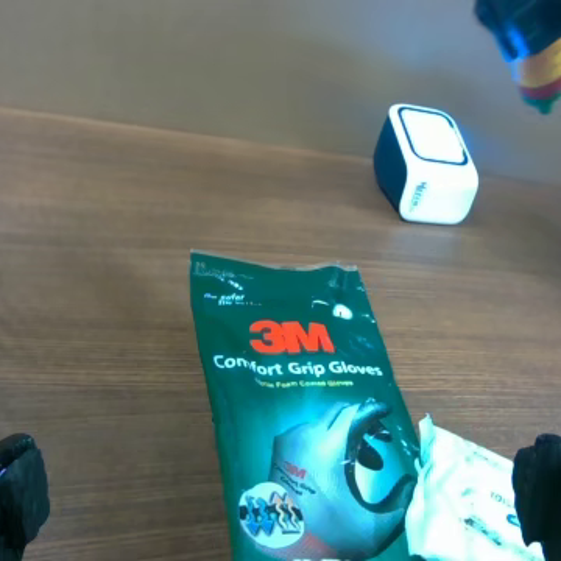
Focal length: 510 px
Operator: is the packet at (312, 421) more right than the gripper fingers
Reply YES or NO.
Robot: YES
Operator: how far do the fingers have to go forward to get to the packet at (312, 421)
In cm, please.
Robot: 15 centimetres
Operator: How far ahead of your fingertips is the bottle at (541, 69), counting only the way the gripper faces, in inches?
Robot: 15 inches
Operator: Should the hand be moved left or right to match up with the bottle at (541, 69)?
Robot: right
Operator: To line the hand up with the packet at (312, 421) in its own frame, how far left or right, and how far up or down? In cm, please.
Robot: right by 1 centimetre; down by 13 centimetres
